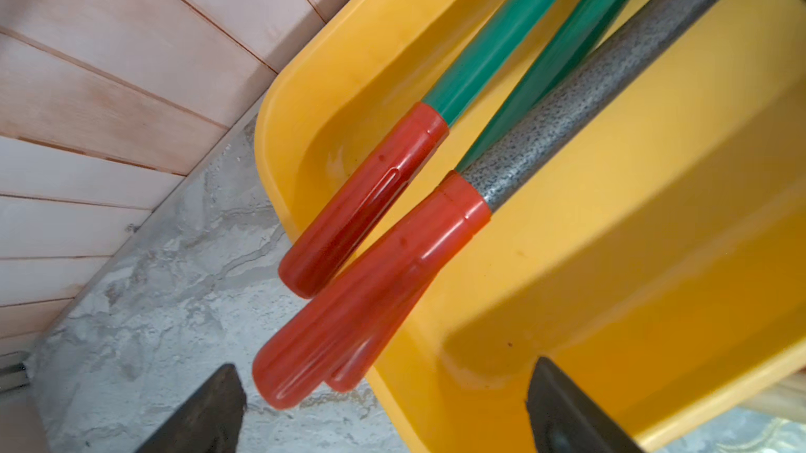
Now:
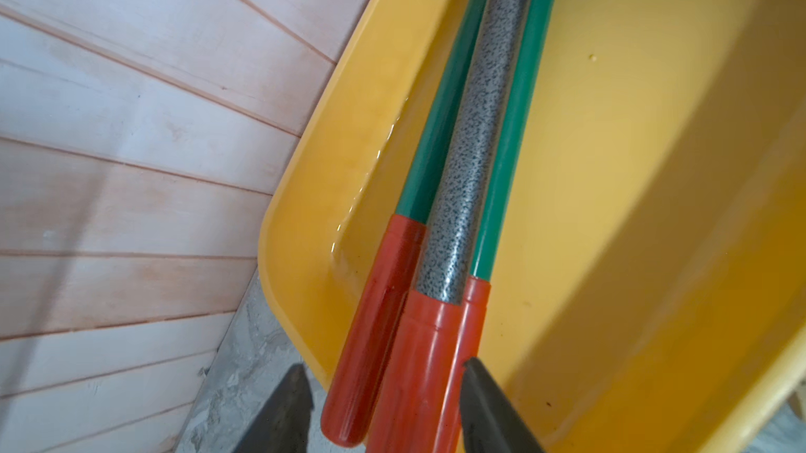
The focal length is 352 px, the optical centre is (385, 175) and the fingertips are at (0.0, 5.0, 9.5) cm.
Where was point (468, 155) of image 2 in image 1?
[579, 94]
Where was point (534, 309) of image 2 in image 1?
[526, 260]
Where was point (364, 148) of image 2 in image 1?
[396, 45]
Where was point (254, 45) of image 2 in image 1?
out of view
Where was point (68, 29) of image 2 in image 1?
out of view
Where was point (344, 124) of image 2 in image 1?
[392, 11]
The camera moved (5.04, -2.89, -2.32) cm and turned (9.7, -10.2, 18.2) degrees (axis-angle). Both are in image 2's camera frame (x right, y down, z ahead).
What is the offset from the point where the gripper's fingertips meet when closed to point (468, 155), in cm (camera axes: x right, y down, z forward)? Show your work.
In image 1: (579, 94)
Lens distortion: small
With the camera's turn undone = (579, 94) rotated by (-9.7, 10.2, -18.2) degrees = (629, 78)
Shift in x = 629 - 468 = 161 px
Pixels from centre = 629 - 385 = 244 px
Depth = (focal length * move right - pixels from centre * move ahead) / shift = (352 * 5.04 - 244 * (-2.32)) / 161 = (1774.08 - (-566.08)) / 161 = 2340.16 / 161 = 14.5 cm
Right of the camera = (x - centre x) * depth / focal length = (468 - 385) * 14.5 / 352 = 3.4 cm
Down from the camera = (y - centre y) * depth / focal length = (155 - 175) * 14.5 / 352 = -0.8 cm
From the fingertips = (right, down, depth) - fingertips = (3.4, -0.8, 14.5) - (0.0, 5.0, 9.5) = (3.4, -5.8, 5.0) cm
Between the fingers? no
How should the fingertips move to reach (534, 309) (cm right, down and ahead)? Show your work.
In image 1: (526, 260)
Lens distortion: small
With the camera's turn undone = (526, 260) rotated by (-9.7, 10.2, -18.2) degrees = (648, 270)
Shift in x = 648 - 534 = 114 px
Pixels from centre = 648 - 385 = 263 px
Depth = (focal length * move right - pixels from centre * move ahead) / shift = (352 * 5.04 - 263 * (-2.32)) / 114 = (1774.08 - (-610.16)) / 114 = 2384.24 / 114 = 20.9 cm
Right of the camera: about 8.9 cm
Down from the camera: about 7.5 cm
From the fingertips = (right, down, depth) - fingertips = (8.9, 7.5, 20.9) - (0.0, 5.0, 9.5) = (8.9, 2.5, 11.4) cm
Between the fingers? no
